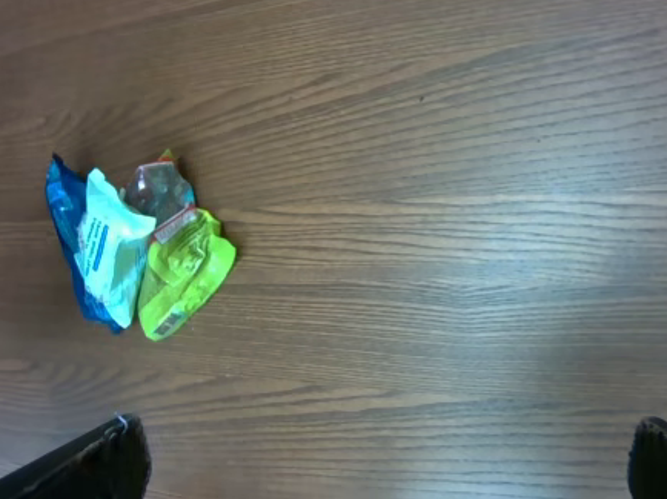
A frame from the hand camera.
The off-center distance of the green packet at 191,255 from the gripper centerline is one hundred eighty-two millimetres to the left.
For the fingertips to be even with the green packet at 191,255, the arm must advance three hundred forty-seven millimetres.
